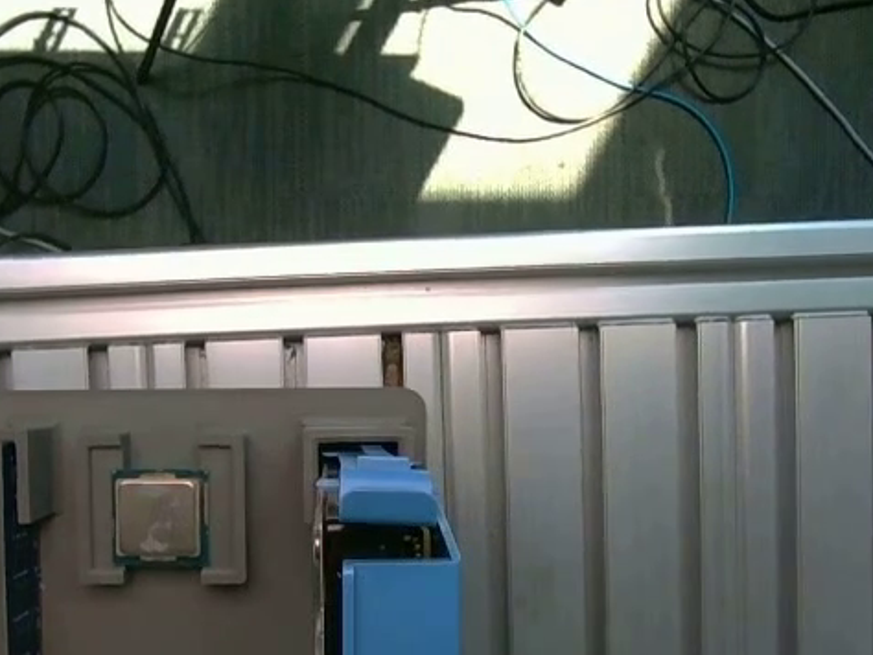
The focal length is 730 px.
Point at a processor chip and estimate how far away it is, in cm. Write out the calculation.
Position in the image: (159, 519)
Edges: (160, 471), (160, 563)
Apparent span = 563 - 471 = 92 px
Physical span ≈ 3.6 cm
Distance from the camera = focal length × physical span / apparent span = 730 × 3.6 / 92 = 28.6 cm
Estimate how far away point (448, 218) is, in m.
1.110
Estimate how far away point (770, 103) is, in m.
1.094
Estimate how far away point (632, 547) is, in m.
0.298
